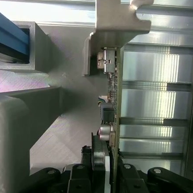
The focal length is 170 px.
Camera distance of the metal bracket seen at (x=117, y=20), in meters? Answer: 0.076 meters
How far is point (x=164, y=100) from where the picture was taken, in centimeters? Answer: 19.1 centimeters
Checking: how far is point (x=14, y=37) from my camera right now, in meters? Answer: 0.115 meters
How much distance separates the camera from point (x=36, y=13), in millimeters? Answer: 179 millimeters
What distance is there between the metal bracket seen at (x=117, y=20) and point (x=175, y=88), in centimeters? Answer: 14.1 centimeters
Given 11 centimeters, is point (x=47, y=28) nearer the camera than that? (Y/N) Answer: N
